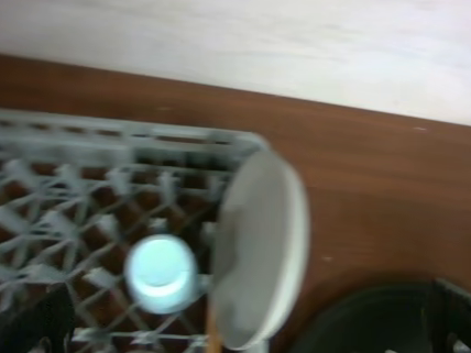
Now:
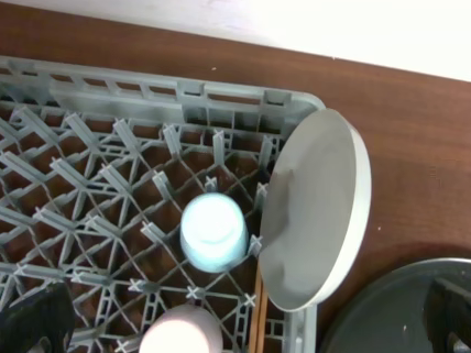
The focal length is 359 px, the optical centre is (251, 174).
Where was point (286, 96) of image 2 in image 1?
[231, 135]
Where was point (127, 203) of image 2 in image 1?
[74, 248]
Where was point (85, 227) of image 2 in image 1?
[27, 275]
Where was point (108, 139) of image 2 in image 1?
[54, 182]
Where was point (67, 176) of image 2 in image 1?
[9, 222]
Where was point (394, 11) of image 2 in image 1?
[329, 55]
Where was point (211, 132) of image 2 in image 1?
[158, 172]
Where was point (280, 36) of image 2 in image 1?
[226, 77]
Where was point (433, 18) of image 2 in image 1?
[364, 60]
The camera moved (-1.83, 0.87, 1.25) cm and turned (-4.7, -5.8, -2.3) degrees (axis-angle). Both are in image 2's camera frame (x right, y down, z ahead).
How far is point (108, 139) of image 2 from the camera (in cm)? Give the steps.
Same point in image 1: (54, 182)
Lens distortion: small
With the camera's turn undone = (54, 182) rotated by (4.7, 5.8, 2.3) degrees = (99, 146)
Disparity in x = 99 − 108 = -9 px, too small to triangulate
Depth ≈ 45.2 cm
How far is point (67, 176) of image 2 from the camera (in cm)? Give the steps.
Same point in image 1: (9, 222)
Lens distortion: small
With the camera's turn undone = (9, 222) rotated by (4.7, 5.8, 2.3) degrees = (59, 182)
Disparity in x = 59 − 67 = -8 px, too small to triangulate
Depth ≈ 38.6 cm
